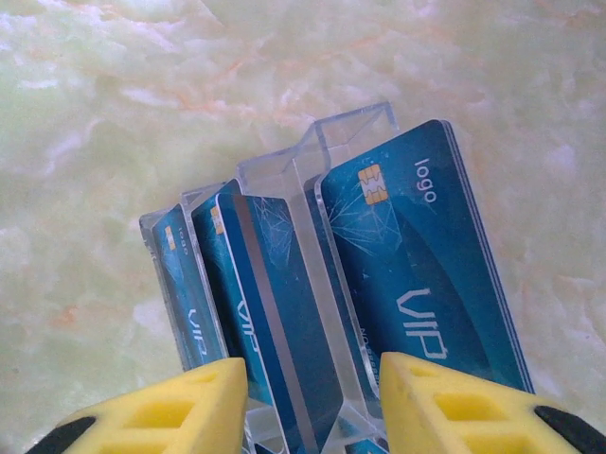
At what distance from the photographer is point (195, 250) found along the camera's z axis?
0.148 m

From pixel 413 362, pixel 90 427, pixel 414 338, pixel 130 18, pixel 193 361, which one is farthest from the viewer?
pixel 130 18

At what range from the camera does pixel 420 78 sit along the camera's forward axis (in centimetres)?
21.4

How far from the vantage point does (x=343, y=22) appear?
212 millimetres

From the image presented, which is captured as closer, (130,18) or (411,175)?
(411,175)

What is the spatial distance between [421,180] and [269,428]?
0.113 metres

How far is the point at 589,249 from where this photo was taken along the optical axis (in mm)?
215

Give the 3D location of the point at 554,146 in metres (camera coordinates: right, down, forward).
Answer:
(0.149, -0.049, 0.218)

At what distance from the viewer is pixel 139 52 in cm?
20.1

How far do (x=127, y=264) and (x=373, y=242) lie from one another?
0.138 m

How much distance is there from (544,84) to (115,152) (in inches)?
9.91

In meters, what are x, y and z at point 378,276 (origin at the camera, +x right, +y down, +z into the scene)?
(0.023, 0.015, 0.115)

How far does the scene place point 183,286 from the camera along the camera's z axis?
16.8cm

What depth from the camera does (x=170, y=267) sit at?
0.176m

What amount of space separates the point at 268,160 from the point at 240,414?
8.1 cm

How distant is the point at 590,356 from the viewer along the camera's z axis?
20.9 cm

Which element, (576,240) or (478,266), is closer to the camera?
(478,266)

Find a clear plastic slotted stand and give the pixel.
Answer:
(352, 132)
